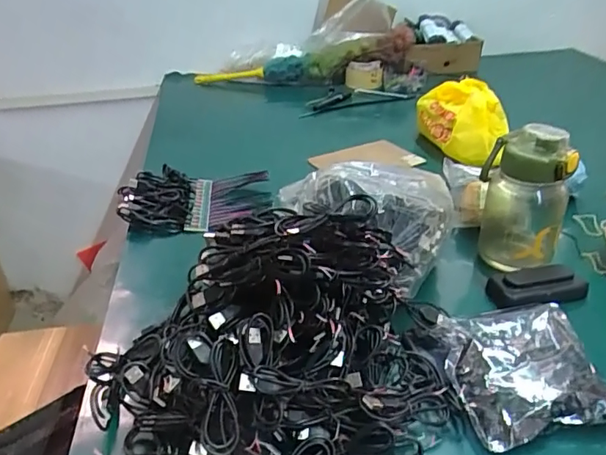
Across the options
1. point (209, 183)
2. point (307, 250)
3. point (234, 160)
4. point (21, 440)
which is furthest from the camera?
point (234, 160)

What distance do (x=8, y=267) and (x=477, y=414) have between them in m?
1.574

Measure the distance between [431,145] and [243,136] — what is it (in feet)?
1.840

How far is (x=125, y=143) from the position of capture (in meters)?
1.317

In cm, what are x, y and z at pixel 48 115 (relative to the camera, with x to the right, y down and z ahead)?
(-65.0, -28.6, 130.7)

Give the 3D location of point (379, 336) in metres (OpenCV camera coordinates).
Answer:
(0.066, 0.094, 0.440)

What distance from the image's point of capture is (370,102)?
3.625 ft

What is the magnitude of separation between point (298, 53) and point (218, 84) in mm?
215

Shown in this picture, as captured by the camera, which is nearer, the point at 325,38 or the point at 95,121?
the point at 325,38

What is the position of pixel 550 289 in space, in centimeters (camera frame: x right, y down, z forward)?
(26.9, 6.7, 55.6)

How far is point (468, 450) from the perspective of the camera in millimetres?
420

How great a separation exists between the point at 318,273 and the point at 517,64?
98.7 cm

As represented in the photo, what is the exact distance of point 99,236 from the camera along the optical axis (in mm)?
1505

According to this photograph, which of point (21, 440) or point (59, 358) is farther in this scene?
point (59, 358)

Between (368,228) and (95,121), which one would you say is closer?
(368,228)

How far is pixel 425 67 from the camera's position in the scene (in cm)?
121.6

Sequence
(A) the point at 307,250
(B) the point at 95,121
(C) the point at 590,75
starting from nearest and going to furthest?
1. (A) the point at 307,250
2. (C) the point at 590,75
3. (B) the point at 95,121

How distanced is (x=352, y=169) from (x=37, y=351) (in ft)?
1.994

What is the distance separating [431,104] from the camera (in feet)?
2.980

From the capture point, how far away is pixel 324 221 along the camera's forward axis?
1.416ft

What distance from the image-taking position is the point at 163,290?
4.092ft

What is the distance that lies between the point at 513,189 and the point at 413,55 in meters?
0.679

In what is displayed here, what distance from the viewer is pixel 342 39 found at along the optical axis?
116.2 cm
